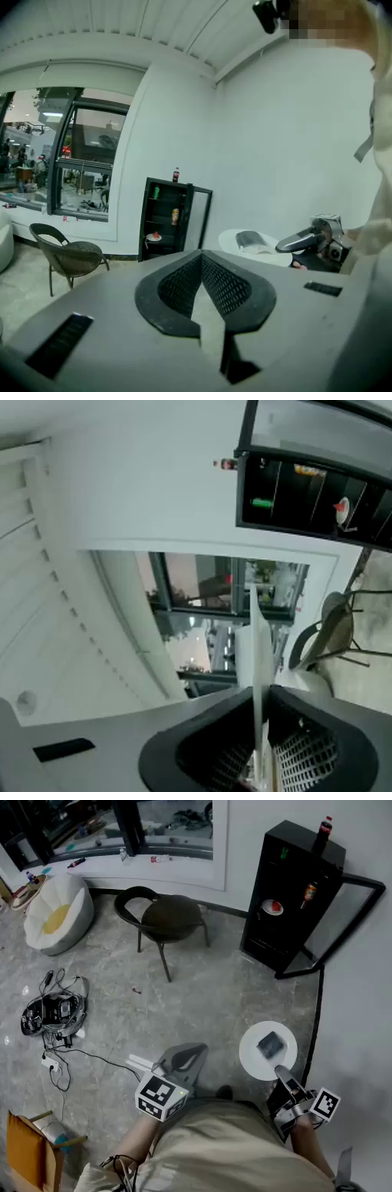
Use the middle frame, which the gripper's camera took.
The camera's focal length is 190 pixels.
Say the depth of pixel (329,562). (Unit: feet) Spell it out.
Four feet

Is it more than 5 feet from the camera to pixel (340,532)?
Nope

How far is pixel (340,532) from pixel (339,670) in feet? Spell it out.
Four feet

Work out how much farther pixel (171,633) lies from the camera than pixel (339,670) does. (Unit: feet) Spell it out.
Four feet

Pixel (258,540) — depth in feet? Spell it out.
Four feet

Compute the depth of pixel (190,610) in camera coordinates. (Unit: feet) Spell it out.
Seven feet

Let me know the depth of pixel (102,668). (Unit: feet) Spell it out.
Nine feet

